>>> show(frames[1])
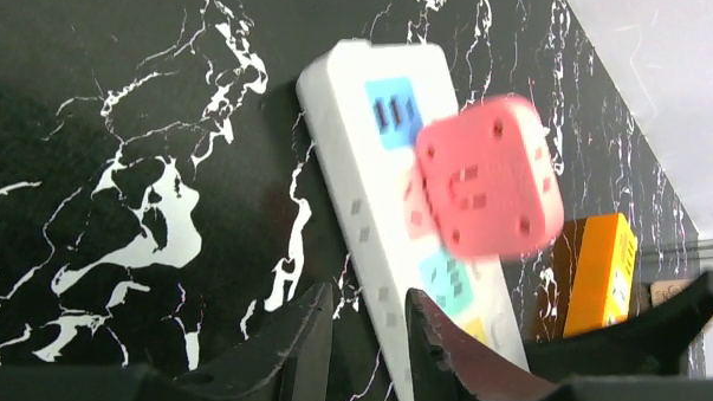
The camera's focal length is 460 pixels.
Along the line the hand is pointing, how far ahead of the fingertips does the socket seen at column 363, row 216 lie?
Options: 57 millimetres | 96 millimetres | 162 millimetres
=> 57 millimetres
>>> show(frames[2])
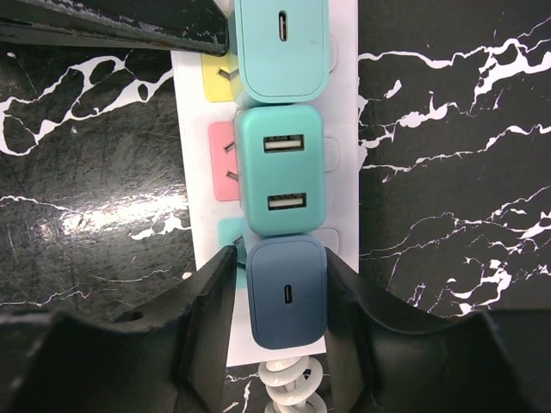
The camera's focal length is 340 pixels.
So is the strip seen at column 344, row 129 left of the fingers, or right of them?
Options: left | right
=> right
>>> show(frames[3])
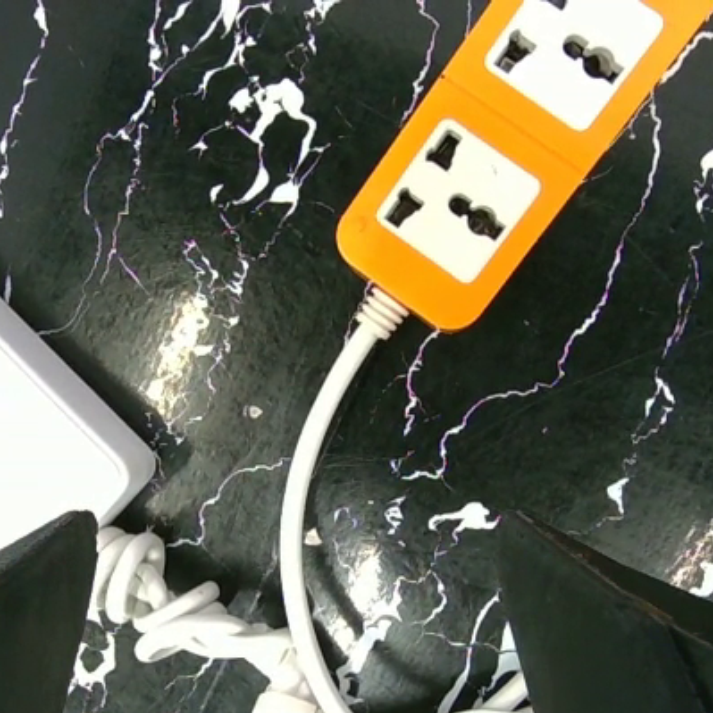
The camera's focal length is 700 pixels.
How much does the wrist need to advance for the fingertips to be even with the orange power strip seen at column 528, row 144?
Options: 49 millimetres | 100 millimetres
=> 100 millimetres
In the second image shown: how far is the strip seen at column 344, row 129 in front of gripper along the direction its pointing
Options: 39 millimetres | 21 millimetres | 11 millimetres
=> 39 millimetres
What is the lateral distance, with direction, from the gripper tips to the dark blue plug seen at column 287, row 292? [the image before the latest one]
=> 5 millimetres right
